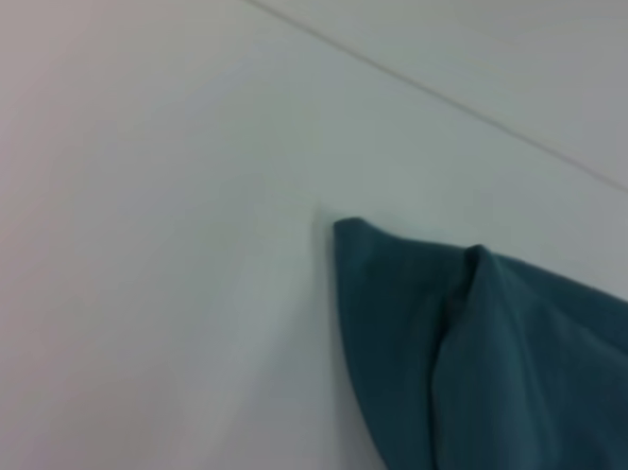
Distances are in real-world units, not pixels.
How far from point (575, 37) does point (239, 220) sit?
0.265 metres

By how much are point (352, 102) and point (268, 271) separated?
0.103m

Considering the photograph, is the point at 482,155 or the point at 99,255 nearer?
the point at 99,255

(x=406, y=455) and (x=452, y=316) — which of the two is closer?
(x=406, y=455)

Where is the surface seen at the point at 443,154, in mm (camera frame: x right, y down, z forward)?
(63, -39, 314)

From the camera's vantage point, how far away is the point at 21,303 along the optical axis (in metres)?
0.212

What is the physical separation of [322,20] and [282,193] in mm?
109

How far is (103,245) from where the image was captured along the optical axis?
0.757 feet

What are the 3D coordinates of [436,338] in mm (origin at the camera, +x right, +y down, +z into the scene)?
(49, 42, 260)

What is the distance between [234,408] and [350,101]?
157mm

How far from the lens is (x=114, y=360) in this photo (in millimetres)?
214

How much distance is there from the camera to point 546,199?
1.065 feet

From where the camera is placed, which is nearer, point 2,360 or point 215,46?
point 2,360

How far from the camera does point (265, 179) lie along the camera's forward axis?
0.269 metres

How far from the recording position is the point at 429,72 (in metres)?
0.338

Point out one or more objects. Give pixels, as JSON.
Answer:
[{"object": "shirt", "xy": [512, 378]}]

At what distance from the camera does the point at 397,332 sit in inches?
10.03

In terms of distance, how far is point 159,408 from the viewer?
0.212 meters
